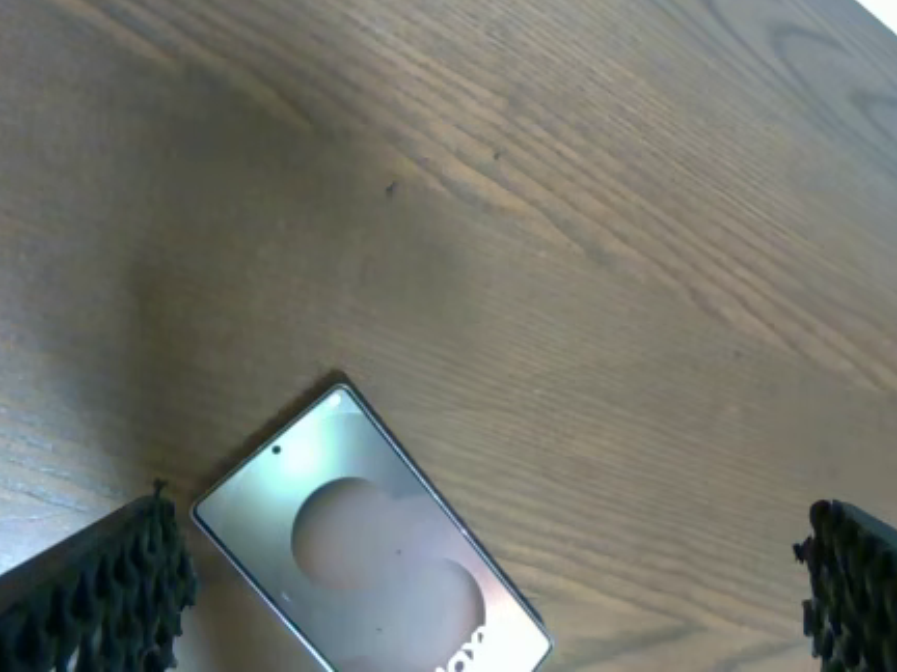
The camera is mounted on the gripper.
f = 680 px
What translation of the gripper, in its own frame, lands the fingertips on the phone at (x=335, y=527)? 0.076 metres to the left / 0.143 metres down / 0.145 metres forward.
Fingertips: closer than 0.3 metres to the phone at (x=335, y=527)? Yep.
